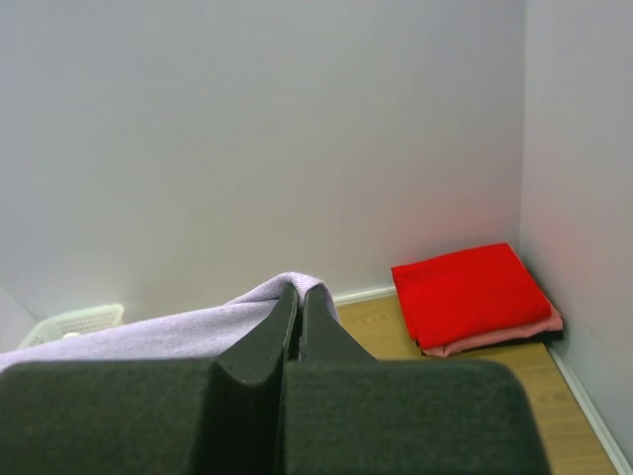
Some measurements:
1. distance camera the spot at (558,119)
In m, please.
0.555 m
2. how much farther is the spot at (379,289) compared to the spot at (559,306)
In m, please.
0.215 m
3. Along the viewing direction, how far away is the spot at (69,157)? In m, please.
0.720 m
